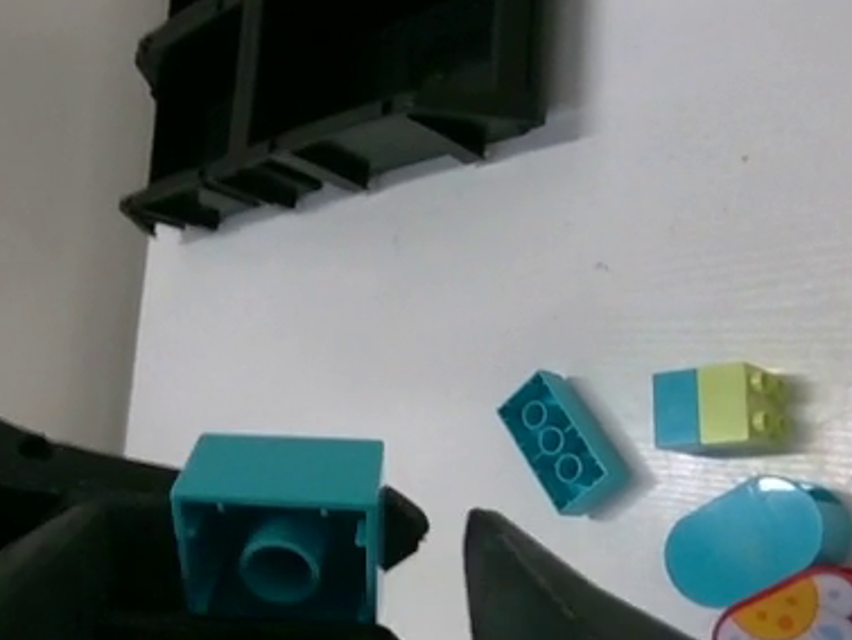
After turning this image 90 degrees to the left, is the small teal-blue lego @ (276, 514) in the bottom or top half? Bottom
If this picture were rotated 180 degrees, would the small teal-blue lego @ (276, 514) end up to the left or right of the lime-green brick @ (742, 396)? Right
If depth is the z coordinate along the optical axis, pointing away from the lens, is the depth of the small teal-blue lego @ (276, 514) higher than that of the lime-green brick @ (742, 396)? No
If you kept only the pixel columns with index below width / 2, would the lime-green brick @ (742, 396) still be visible? No
Would the small teal-blue lego @ (276, 514) need a longer hook than the lime-green brick @ (742, 396) to pull it in to the camera? No
